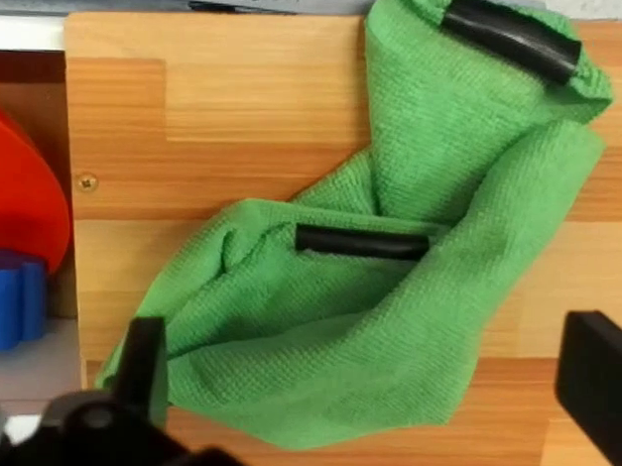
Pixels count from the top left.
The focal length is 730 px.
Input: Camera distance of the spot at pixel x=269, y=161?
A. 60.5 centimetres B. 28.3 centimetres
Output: B
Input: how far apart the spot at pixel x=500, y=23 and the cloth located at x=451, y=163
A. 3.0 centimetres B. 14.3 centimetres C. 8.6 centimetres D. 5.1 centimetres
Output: D
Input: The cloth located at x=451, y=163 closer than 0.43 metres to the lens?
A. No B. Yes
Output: B
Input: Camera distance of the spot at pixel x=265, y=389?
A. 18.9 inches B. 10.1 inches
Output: B
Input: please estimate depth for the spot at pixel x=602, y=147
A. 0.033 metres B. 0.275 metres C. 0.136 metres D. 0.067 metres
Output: B
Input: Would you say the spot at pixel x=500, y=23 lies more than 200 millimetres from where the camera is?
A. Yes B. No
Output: A
